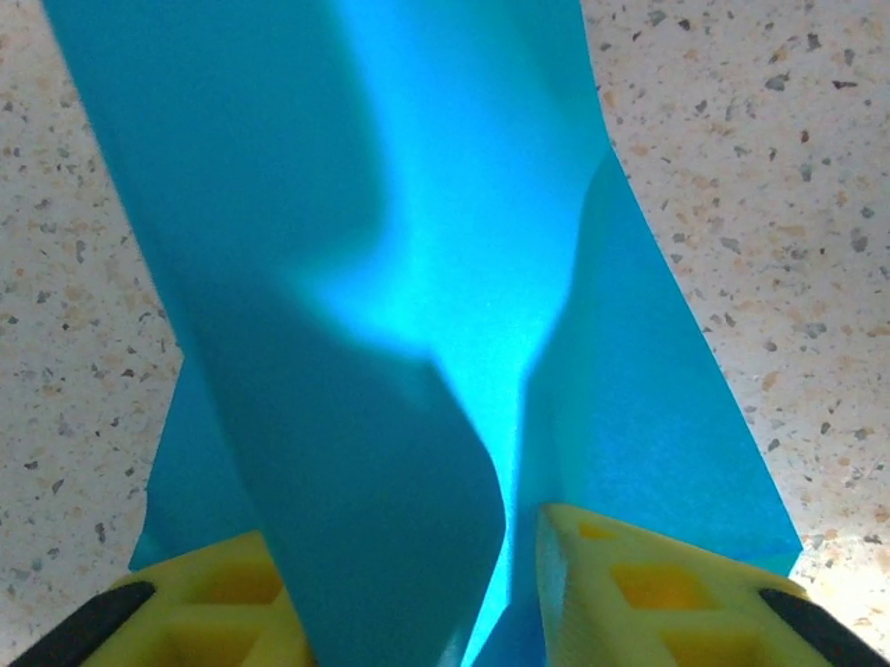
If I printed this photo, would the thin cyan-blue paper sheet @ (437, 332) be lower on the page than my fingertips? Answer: no
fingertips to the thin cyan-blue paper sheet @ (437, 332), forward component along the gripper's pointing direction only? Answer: approx. 0.02 m
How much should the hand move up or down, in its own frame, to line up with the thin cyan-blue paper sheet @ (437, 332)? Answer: up by 0.03 m
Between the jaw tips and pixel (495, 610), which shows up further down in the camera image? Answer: pixel (495, 610)
